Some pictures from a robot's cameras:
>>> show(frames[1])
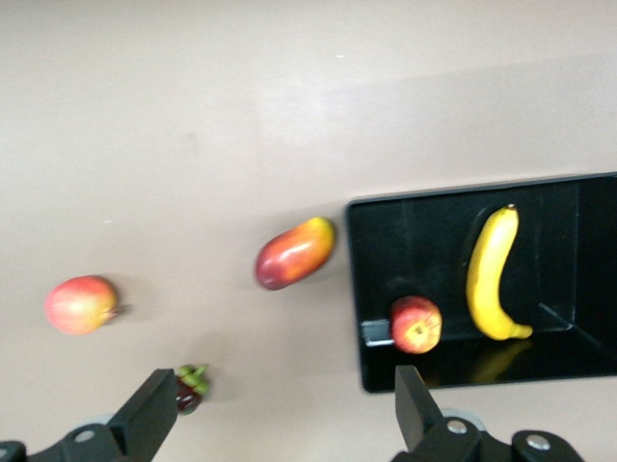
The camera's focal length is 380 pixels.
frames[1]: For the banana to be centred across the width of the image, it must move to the left.
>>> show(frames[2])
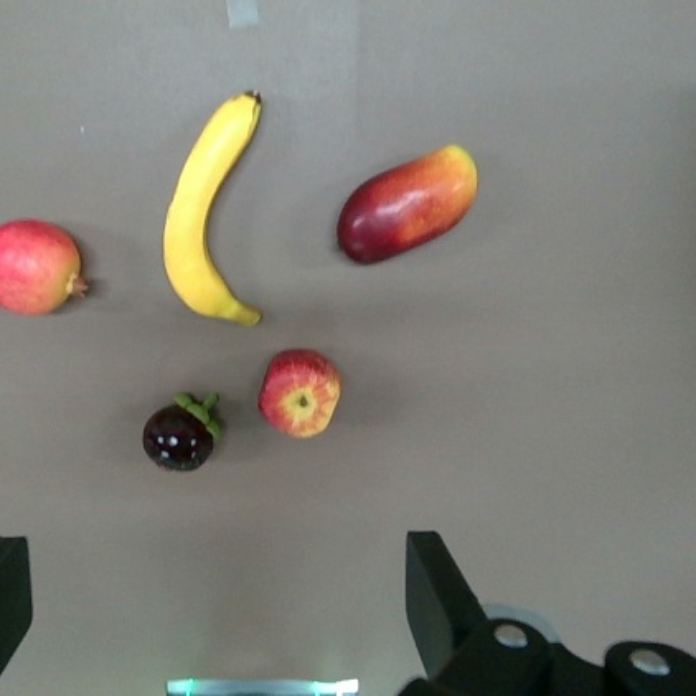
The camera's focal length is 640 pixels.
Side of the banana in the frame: left.
